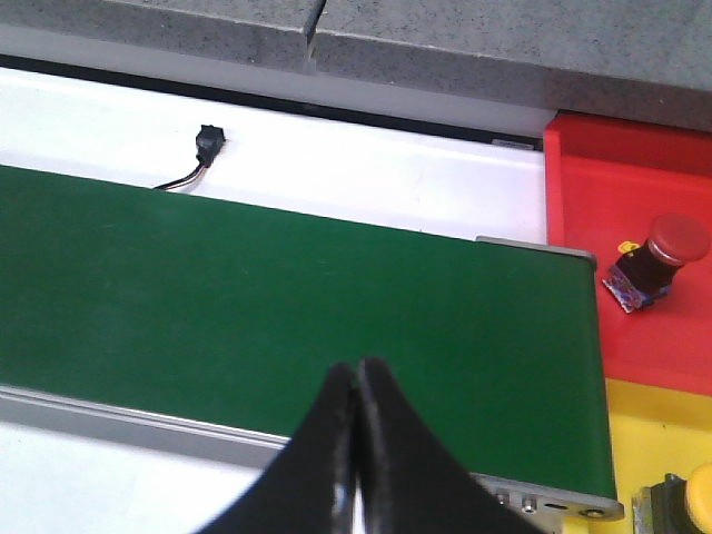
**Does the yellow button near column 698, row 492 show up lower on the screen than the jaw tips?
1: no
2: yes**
2

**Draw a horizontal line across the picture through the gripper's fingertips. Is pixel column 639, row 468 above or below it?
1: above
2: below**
2

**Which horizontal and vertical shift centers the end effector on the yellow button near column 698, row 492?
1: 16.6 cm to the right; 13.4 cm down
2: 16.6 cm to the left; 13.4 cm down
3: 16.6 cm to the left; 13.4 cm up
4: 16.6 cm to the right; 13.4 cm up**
1

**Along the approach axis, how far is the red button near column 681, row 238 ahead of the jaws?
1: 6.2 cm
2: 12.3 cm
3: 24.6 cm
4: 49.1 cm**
3

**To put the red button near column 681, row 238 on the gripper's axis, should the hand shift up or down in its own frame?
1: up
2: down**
2

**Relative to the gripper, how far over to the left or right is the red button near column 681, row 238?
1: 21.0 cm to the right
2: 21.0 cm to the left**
1

